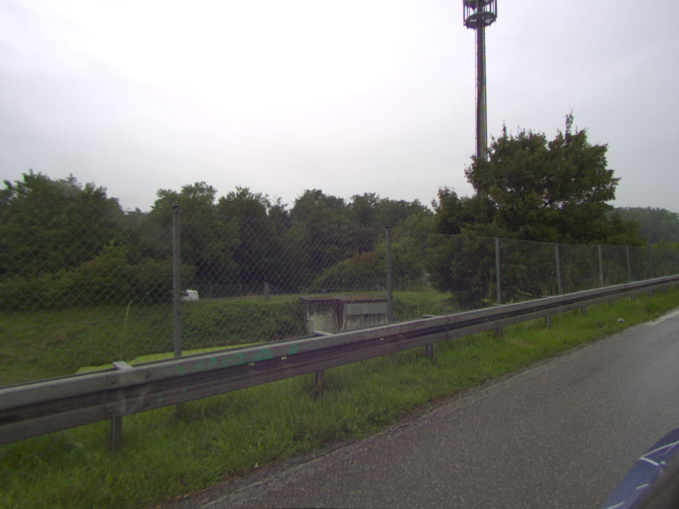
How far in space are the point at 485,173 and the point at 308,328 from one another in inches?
1029

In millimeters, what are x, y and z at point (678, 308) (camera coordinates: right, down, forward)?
(8809, 1355, 11533)

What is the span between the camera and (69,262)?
1935 inches

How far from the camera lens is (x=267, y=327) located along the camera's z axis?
39394 mm

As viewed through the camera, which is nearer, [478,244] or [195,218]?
[478,244]

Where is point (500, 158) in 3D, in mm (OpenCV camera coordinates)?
(6716, -3875, 18034)

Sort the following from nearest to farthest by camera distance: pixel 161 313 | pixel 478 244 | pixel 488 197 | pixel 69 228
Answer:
pixel 478 244 < pixel 488 197 < pixel 161 313 < pixel 69 228

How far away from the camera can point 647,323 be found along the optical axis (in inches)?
353

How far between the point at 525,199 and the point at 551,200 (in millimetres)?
2424

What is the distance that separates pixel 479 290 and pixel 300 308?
27328 mm

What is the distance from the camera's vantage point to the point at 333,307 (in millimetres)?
41497

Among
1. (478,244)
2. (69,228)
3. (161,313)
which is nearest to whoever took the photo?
(478,244)

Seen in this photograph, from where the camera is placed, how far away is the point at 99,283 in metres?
36.4

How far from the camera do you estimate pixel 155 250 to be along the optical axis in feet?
194

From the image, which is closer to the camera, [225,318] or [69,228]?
[225,318]

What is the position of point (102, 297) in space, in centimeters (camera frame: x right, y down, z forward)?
(-2113, 369, 3648)

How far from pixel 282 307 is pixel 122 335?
1480 cm

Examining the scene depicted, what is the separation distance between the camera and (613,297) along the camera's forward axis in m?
11.2

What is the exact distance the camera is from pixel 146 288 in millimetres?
37188

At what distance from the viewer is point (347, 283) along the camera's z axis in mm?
53460

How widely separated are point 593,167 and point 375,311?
2598 centimetres

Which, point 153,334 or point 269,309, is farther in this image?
point 269,309

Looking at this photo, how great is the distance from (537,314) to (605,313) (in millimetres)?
3766
